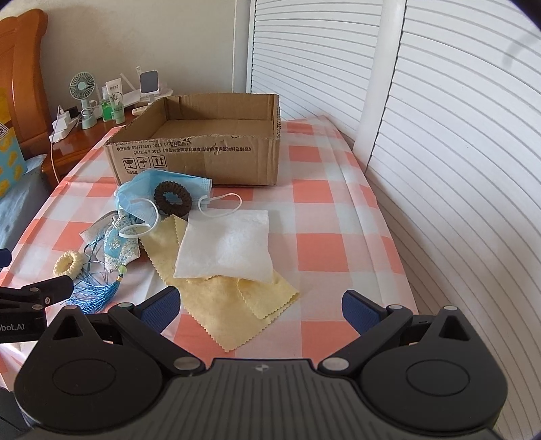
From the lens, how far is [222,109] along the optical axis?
1.630 ft

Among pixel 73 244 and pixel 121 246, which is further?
pixel 73 244

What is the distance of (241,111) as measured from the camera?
0.50 metres

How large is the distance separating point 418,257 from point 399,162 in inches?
6.70

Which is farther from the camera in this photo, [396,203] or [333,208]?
[396,203]

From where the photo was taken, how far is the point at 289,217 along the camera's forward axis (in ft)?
1.04

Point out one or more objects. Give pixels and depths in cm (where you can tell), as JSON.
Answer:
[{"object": "open cardboard box", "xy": [203, 159], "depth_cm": 32.0}, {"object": "cream ring", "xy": [69, 264]}, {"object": "yellow cloth", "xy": [230, 311], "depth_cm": 22.3}, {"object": "blue sachet", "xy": [118, 247], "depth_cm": 23.4}, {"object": "white cloth", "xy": [227, 244], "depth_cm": 26.6}, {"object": "blue face mask", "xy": [139, 190], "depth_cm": 26.6}]

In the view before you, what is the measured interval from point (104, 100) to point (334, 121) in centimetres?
75.1

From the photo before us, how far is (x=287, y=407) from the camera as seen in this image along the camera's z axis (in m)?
0.04

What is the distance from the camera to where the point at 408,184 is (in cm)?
37.2

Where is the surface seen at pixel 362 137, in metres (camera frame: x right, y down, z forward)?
(0.197, -0.184, 0.441)

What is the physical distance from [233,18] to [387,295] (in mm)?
1126

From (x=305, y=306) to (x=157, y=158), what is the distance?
10.53 inches

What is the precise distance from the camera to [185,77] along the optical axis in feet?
2.94

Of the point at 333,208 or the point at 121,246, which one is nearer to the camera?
the point at 121,246

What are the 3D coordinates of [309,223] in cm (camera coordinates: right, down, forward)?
(5.8, -1.0, 30.8)

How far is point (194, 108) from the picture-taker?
492 mm

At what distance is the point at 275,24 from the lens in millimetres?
639
